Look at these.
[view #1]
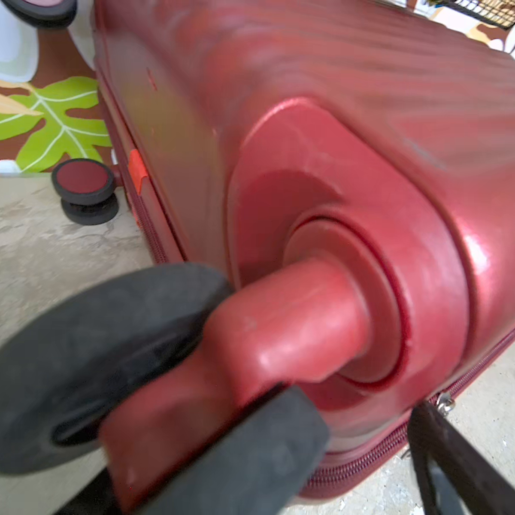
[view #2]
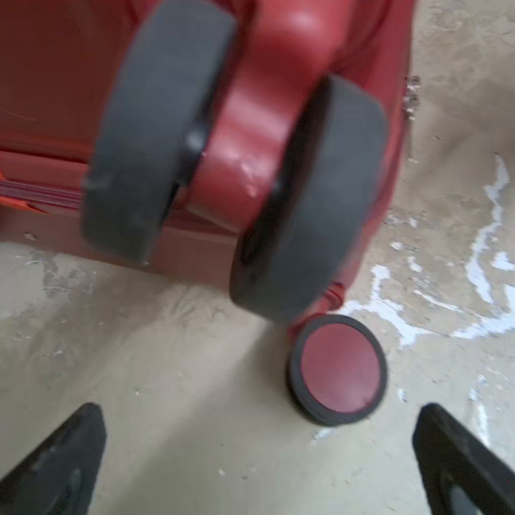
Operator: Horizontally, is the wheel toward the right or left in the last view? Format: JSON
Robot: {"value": "right"}
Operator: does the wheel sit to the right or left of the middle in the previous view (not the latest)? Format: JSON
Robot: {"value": "left"}
